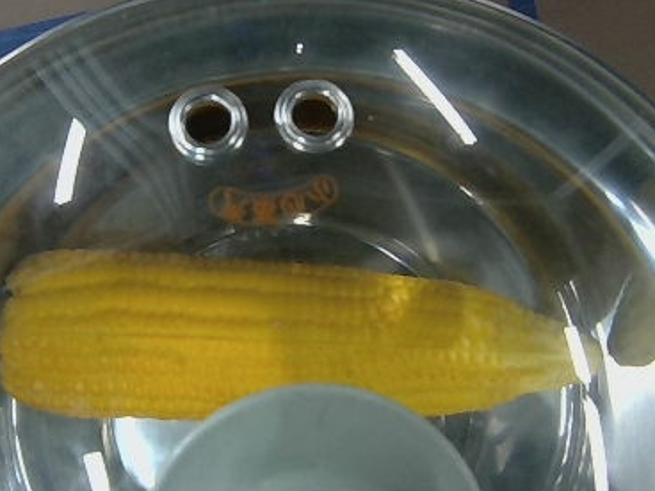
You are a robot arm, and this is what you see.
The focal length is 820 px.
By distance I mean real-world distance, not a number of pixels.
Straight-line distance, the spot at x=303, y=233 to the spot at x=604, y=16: 15.3 centimetres.
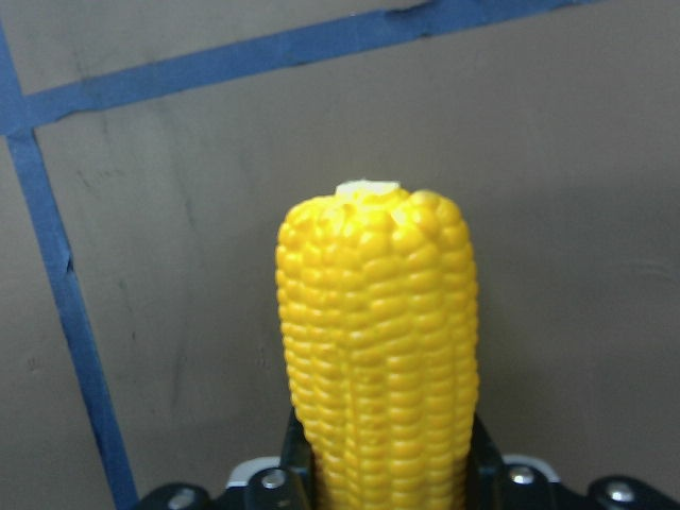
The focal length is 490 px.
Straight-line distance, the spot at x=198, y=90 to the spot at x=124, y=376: 9.9 centimetres.
